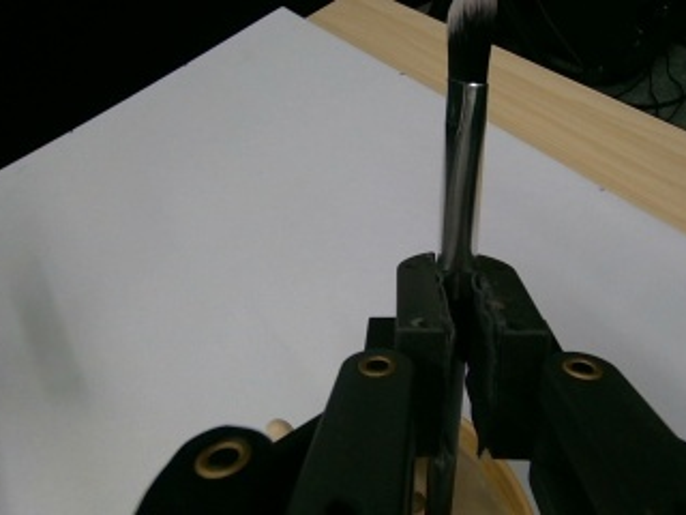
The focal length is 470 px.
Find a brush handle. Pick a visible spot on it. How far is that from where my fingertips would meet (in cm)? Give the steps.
Where the fingertips would meet: at (441, 284), depth ≈ 11.2 cm
Brush handle: at (466, 95), depth ≈ 8.1 cm
Forward = object depth - fingertip depth = 8.1 - 11.2 = -3.1 cm
Right of the fingertips ≈ 0.2 cm
Down from the fingertips ≈ -3.5 cm
Distance = √(forward² + right² + down²) = √((-3.1)² + 0.2² + (-3.5)²) = 4.7 cm
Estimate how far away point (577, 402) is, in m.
0.063
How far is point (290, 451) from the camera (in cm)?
6.3
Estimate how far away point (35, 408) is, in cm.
28.0
